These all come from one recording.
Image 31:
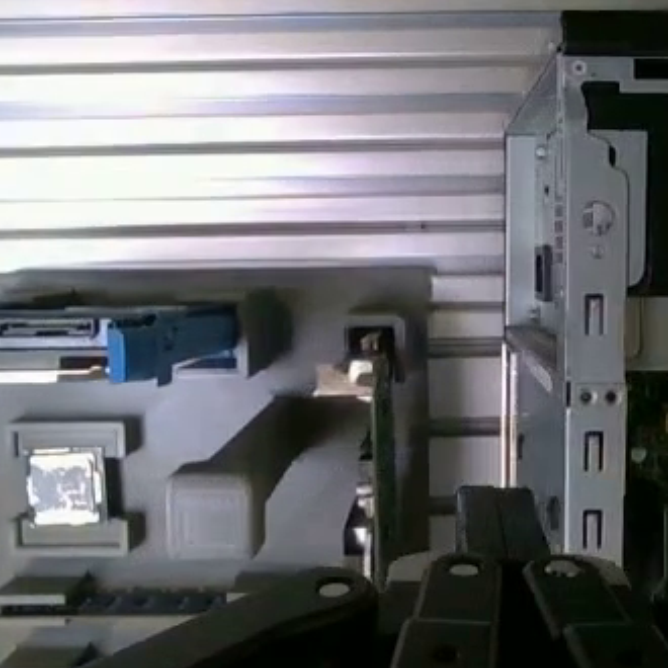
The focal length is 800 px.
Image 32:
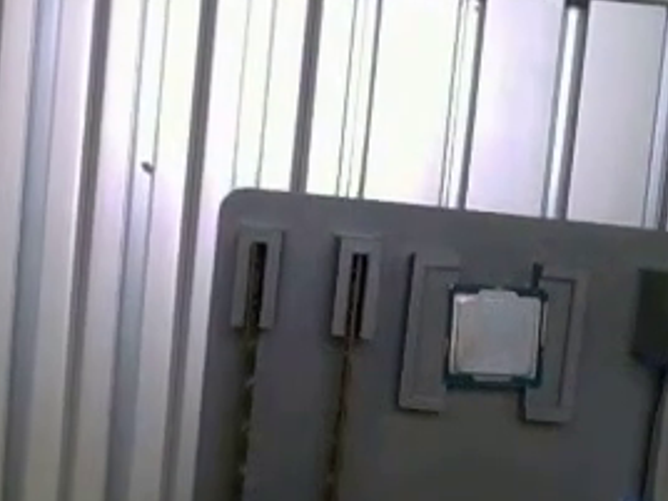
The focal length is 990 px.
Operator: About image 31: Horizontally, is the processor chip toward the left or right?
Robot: Left.
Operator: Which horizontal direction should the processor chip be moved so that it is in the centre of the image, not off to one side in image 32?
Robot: Left.
